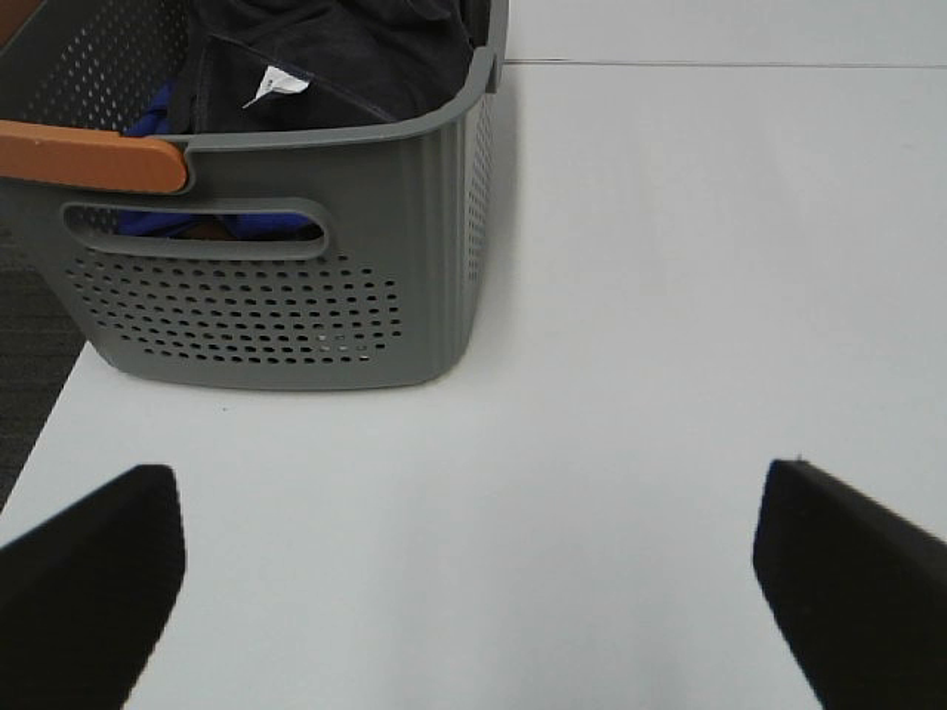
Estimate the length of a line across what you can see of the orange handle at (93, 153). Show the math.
Physical size ≈ 2.5 cm
Opposite edges: (89, 188), (96, 130)
Size in pixels = √((96 − 89)² + (188 − 130)²) = 58 px
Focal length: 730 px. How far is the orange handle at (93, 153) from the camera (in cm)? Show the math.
Distance = focal length × physical size / size in pixels = 730 × 2.5 / 58 = 31.5 cm
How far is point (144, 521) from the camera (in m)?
0.11
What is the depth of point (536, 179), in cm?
58.5
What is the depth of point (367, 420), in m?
0.44
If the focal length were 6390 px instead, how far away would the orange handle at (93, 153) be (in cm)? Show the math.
Distance = focal length × physical size / size in pixels = 6390 × 2.5 / 58 = 275.4 cm
